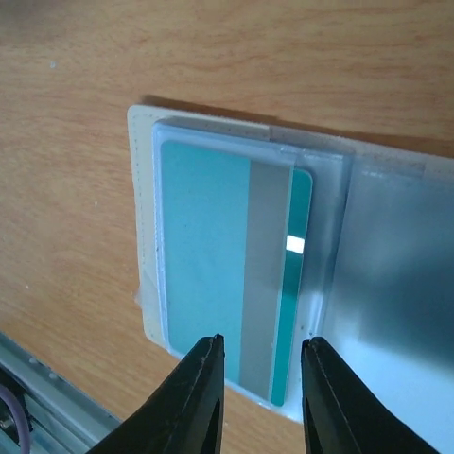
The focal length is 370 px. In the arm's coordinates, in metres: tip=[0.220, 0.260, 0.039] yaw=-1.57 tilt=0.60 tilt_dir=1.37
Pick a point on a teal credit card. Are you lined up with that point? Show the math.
Teal credit card: pixel (236, 210)
Going straight down, the gripper lands at: (304, 314)
Error right in the image ≈ -0.024 m
Error up in the image ≈ 0.030 m
Image right, in the arm's axes = (cos(yaw), sin(yaw)) = (cos(-1.57), sin(-1.57)) = (0.001, -1.000)
Image up, in the arm's axes = (-sin(yaw), cos(yaw)) = (1.000, 0.001)
Move = error right × image right + error up × image up = -0.024 × (0.001, -1.000) + 0.030 × (1.000, 0.001) = (0.030, 0.024) m
New position = tip + move = (0.220, 0.260) + (0.030, 0.024) = (0.250, 0.284) m
Distance to move = √(0.030² + 0.024²) = 0.038 m
Lined up (within 0.02 m)? 0.038 ≥ 0.02, so no
